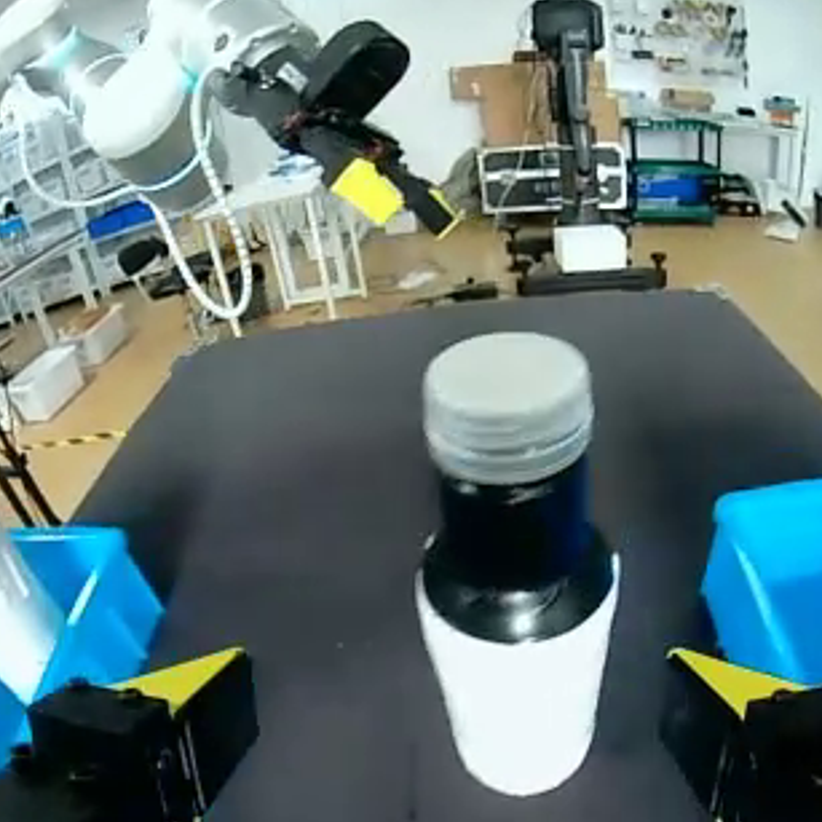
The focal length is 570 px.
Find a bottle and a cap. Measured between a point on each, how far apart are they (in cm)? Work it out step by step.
Bottle: pixel (518, 574), depth ≈ 14.8 cm
Cap: pixel (504, 392), depth ≈ 12.9 cm
Gap across the image ≈ 4.6 cm
Depth gap = 14.8 - 12.9 = 1.9 cm
Straight-line distance = √(gap across the image² + depth gap²) = √(4.6² + 1.9²) = 5.0 cm
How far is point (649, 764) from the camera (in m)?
0.232
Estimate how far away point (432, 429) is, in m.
0.136
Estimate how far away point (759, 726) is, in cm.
6.9
